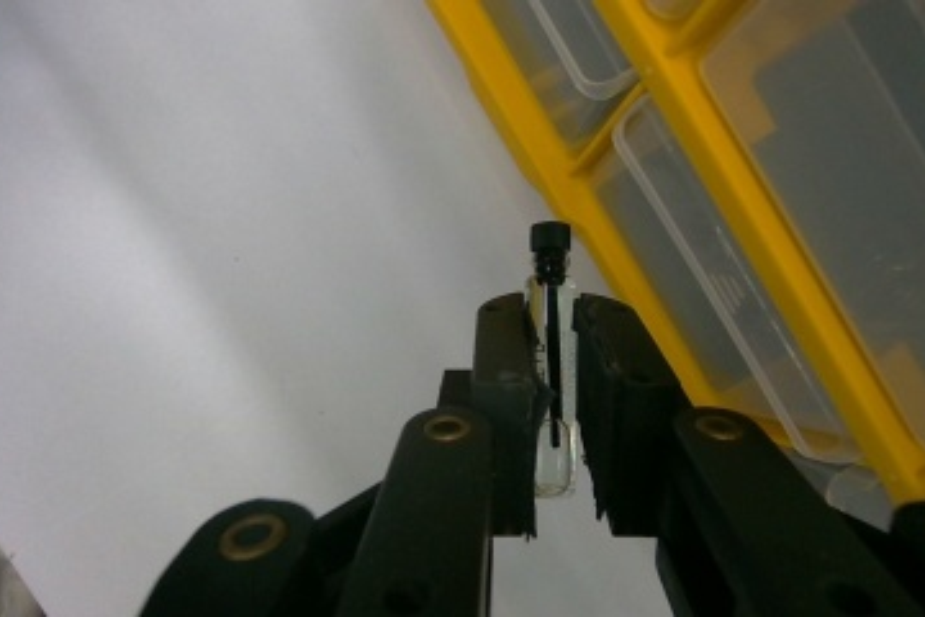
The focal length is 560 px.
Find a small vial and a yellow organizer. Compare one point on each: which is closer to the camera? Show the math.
Small vial: at (548, 286), depth: about 8.9 cm
Yellow organizer: at (923, 343), depth: about 12.1 cm
Depths: 8.9 < 12.1
Closer to the camera: small vial
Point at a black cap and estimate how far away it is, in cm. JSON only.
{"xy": [548, 235], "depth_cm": 8.7}
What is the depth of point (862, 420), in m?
0.142
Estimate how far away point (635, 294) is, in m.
0.229
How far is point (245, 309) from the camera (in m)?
0.232
